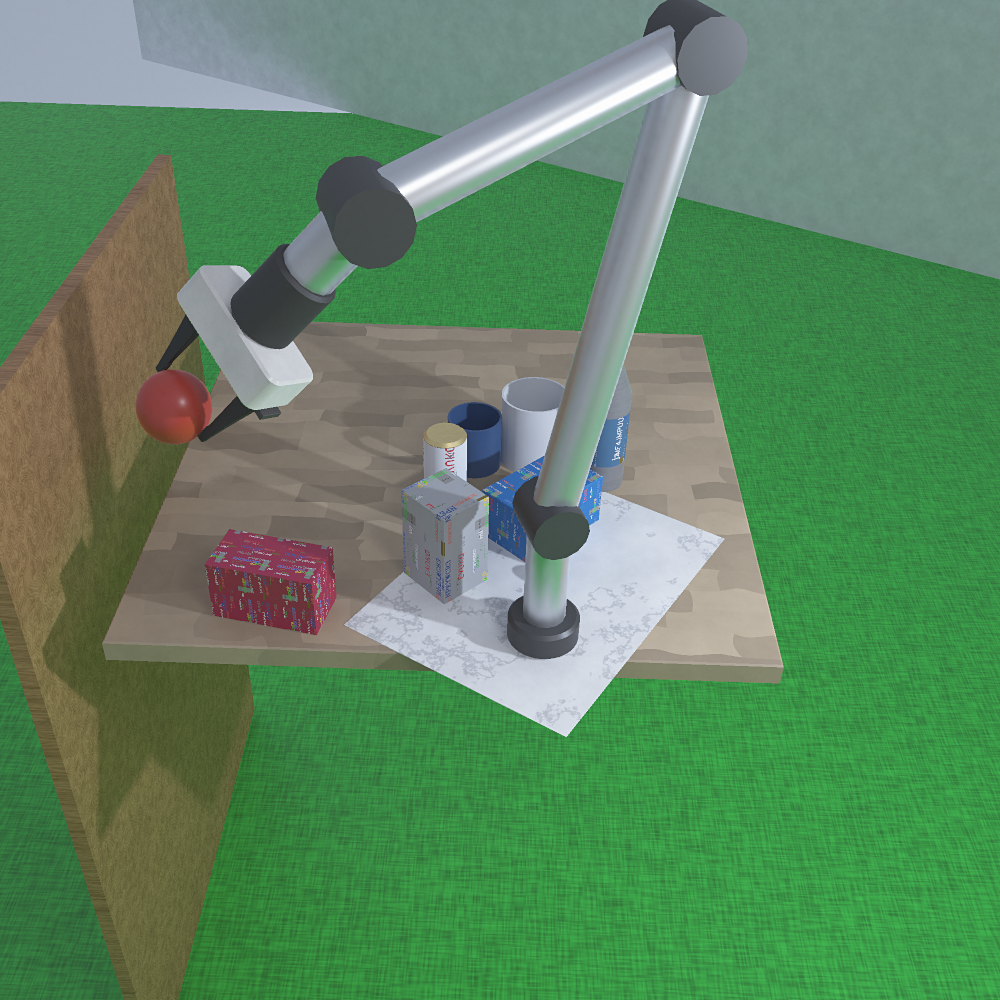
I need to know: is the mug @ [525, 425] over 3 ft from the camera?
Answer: Yes
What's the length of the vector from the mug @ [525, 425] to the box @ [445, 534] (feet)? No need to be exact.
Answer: The distance separating the mug @ [525, 425] and the box @ [445, 534] is roughly 1 ft.
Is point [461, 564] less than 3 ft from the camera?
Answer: No
